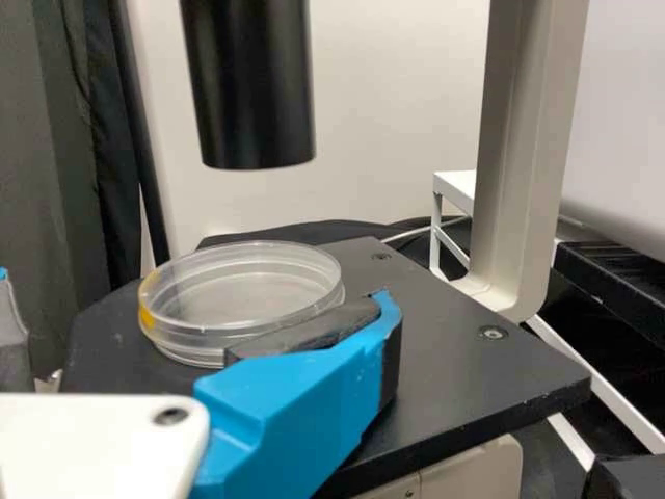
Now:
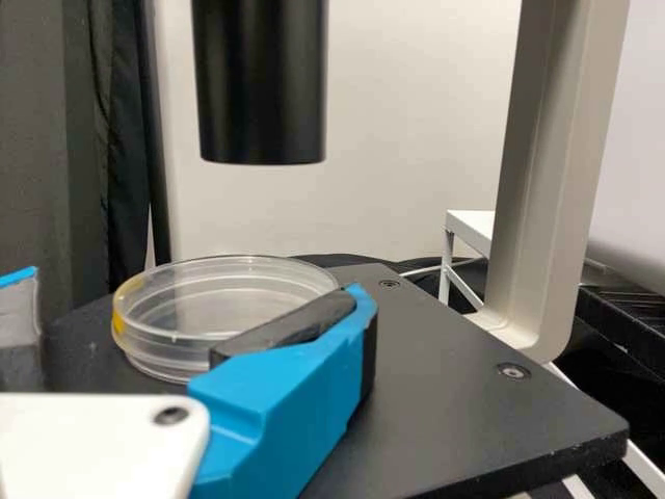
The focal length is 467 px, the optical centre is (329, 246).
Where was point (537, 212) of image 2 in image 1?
[512, 185]
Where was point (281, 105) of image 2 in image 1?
[272, 114]
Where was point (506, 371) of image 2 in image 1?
[487, 333]
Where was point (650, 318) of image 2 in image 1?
[623, 271]
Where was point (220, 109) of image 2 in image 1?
[218, 121]
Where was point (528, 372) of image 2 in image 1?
[506, 333]
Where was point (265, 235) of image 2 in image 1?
[257, 207]
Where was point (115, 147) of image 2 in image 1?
[99, 128]
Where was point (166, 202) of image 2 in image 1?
[156, 181]
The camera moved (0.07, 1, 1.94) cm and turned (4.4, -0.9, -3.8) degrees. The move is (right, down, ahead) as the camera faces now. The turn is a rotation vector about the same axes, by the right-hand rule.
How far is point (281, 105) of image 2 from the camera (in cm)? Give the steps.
In image 1: (272, 114)
Lens distortion: small
With the camera's turn undone = (272, 114) rotated by (-4.4, 0.9, 3.8) degrees = (288, 149)
Shift in y = 149 - 105 = 44 px
Pixels from centre = 149 - 246 = -97 px
Depth = (focal length · move down - pixels from centre · move ahead) / shift = (467 · 1 - (-97) · 1.94) / 44 = (467 - (-188.18)) / 44 = 655.18 / 44 = 14.9 cm
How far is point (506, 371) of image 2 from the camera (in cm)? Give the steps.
In image 1: (487, 333)
Lens distortion: small
With the camera's turn undone = (487, 333) rotated by (-4.4, 0.9, 3.8) degrees = (491, 382)
Shift in x = 491 - 506 = -15 px
Pixels from centre = 491 - 329 = 162 px
Depth = (focal length · move right - pixels from centre · move ahead) / shift = (467 · 0.07 - 162 · 1.94) / (-15) = (32.69 - 314.28) / (-15) = -281.59 / (-15) = 18.8 cm
